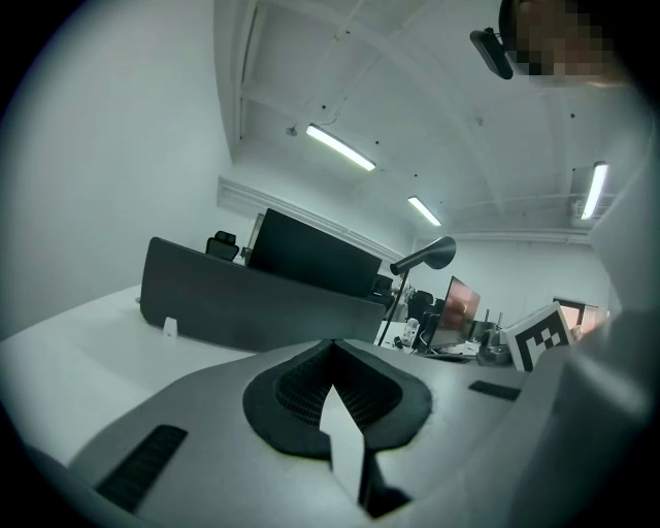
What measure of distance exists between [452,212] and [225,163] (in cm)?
523.7

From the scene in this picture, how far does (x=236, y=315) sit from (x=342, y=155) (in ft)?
11.283

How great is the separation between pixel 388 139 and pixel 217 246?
333.2 cm

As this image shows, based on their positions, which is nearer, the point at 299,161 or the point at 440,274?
the point at 299,161

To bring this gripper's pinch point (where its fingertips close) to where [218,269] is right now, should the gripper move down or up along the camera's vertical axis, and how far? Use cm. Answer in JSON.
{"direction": "up", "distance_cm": 3.3}

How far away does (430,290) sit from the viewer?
363.4 cm

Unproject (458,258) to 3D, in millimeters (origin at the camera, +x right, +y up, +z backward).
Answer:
(3215, 84, -3305)

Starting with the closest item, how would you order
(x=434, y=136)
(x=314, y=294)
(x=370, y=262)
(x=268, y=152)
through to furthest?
(x=314, y=294) < (x=370, y=262) < (x=434, y=136) < (x=268, y=152)

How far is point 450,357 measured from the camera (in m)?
0.149

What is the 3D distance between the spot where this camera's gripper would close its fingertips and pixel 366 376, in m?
0.042

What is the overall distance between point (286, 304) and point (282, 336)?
4.19 inches

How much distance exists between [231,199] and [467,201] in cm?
523.1

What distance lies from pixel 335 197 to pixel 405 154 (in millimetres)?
1760

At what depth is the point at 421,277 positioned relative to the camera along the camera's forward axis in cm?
395.2

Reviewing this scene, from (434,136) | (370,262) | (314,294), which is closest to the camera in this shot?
(314,294)

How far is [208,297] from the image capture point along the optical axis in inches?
13.59

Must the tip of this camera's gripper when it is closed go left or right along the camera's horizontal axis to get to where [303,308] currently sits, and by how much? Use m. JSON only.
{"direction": "left", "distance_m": 0.093}

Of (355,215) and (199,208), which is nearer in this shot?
(199,208)

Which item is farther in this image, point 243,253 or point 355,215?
point 355,215

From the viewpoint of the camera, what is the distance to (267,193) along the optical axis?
2.734 meters

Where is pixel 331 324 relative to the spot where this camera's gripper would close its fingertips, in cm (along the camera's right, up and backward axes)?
(-0.8, -16.0, -39.7)

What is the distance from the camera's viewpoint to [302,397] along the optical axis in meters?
0.069

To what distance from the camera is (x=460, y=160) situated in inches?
77.01

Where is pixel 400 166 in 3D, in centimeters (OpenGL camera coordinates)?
(138.0, 190.2, -267.5)

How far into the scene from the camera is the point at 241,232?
302.0cm

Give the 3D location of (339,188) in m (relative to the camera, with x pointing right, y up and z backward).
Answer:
(0.201, 1.766, -3.522)

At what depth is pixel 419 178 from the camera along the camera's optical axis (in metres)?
2.797
